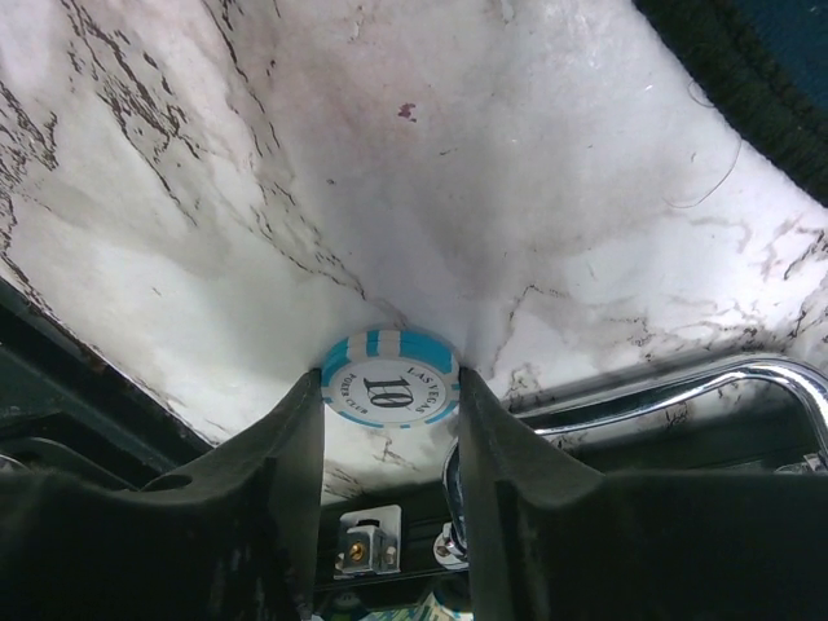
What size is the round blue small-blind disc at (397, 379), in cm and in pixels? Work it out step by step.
Actual span ~ 3.7 cm
Opposite edges: (322, 379), (457, 379)
Span in pixels = 457 - 322 = 135 px
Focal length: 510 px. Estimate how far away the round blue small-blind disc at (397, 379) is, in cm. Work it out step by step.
Depth = focal length * actual span / span in pixels = 510 * 3.7 / 135 = 14.0 cm
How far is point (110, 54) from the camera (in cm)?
8.3
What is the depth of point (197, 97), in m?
0.088
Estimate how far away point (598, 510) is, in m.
0.034
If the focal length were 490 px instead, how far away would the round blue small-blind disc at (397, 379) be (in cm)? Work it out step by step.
Depth = focal length * actual span / span in pixels = 490 * 3.7 / 135 = 13.4 cm
